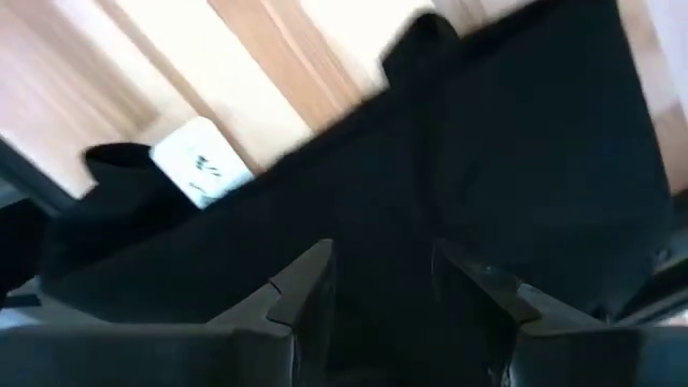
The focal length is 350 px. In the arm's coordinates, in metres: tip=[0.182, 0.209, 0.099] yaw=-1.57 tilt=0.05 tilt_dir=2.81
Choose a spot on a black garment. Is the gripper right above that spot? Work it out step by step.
Black garment: pixel (472, 151)
Going straight down, the gripper lands at: (369, 161)
Offset right in the picture ≈ 0.057 m
Offset up in the picture ≈ 0.006 m
Picture right, in the arm's axes = (cos(yaw), sin(yaw)) = (cos(-1.57), sin(-1.57)) = (0.001, -1.000)
Picture up, in the arm's axes = (-sin(yaw), cos(yaw)) = (1.000, 0.001)
Move = offset right * picture right + offset up * picture up = 0.057 * (0.001, -1.000) + 0.006 * (1.000, 0.001) = (0.006, -0.057) m
New position = tip + move = (0.182, 0.209) + (0.006, -0.057) = (0.188, 0.152) m
Distance to move = sqrt(0.006^2 + (-0.057)^2) = 0.057 m
Lined up (within 0.02 m)? 0.057 >= 0.02, so no
